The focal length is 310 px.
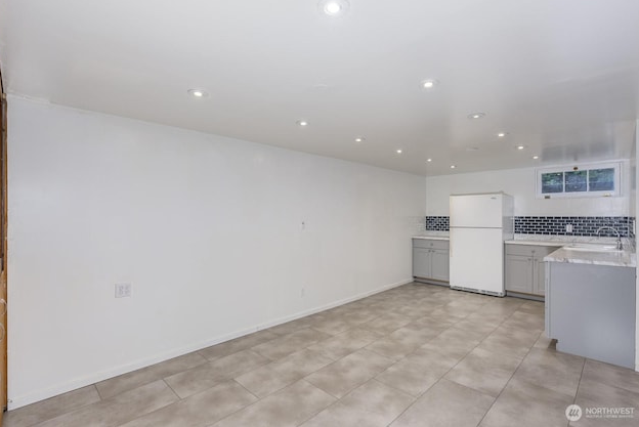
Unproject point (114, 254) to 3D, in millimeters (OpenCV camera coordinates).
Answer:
(-1784, 356, 2728)

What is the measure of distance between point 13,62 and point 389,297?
16.5ft

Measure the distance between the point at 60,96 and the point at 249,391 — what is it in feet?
8.66

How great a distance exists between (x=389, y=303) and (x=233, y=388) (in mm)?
2943

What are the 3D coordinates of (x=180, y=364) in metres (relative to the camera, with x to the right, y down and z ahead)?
(-1.29, 1.40, 2.93)

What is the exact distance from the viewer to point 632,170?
3.70m

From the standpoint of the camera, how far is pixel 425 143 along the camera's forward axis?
3807 mm

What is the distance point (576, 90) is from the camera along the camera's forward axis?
2.20 m

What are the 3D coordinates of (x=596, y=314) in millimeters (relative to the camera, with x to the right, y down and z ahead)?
(2706, 990, 3083)

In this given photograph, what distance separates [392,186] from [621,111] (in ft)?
11.3

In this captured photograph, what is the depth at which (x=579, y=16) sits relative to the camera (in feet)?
4.57

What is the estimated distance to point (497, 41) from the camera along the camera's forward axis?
1587mm

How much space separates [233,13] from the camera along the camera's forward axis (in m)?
1.38

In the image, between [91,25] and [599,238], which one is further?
[599,238]

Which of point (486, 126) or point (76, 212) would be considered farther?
point (486, 126)

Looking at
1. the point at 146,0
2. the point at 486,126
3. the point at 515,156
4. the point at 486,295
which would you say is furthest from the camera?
the point at 486,295

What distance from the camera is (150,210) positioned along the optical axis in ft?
9.60

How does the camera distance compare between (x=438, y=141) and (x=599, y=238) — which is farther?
(x=599, y=238)

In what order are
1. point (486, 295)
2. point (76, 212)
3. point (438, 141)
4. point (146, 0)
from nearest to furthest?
point (146, 0), point (76, 212), point (438, 141), point (486, 295)

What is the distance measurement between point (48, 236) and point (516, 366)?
4.12m

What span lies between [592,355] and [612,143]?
2441 mm

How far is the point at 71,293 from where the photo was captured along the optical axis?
252 cm

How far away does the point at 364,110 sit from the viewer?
8.55 ft
